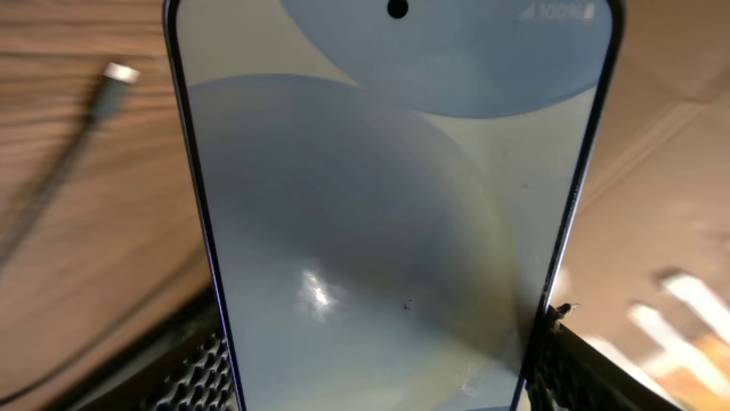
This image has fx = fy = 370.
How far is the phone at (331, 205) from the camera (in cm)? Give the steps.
True size ≈ 7.7 cm
Edges: (199, 205), (574, 205)
Apparent size = 574 - 199 = 375 px
Distance from the camera = focal length × true size / apparent size = 370 × 7.7 / 375 = 7.6 cm
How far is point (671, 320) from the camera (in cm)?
87.3
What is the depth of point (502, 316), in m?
0.087
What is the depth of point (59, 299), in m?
0.255
